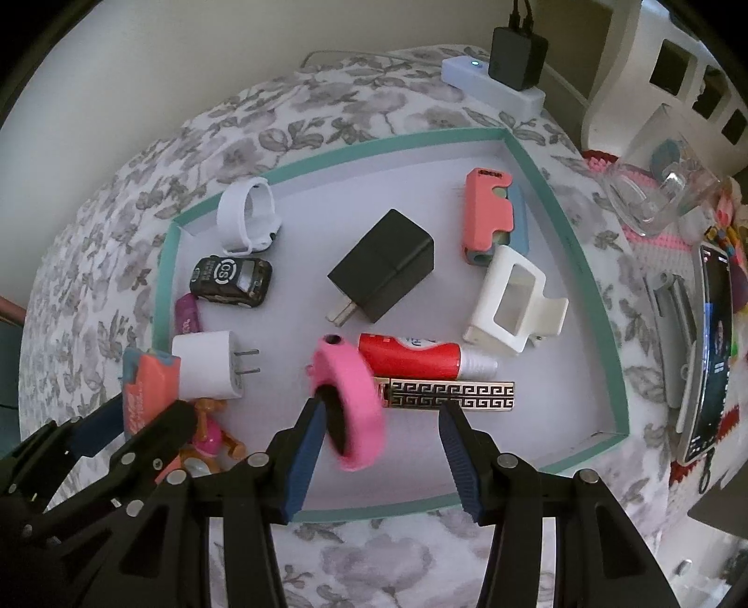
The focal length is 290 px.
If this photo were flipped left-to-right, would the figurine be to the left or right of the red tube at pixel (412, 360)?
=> right
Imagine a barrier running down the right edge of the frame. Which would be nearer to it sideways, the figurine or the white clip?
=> the white clip
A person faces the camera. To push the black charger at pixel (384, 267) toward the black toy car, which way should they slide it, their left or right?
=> right
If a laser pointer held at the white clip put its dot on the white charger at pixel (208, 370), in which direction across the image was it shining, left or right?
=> left
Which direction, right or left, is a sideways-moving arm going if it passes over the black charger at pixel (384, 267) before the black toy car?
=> left
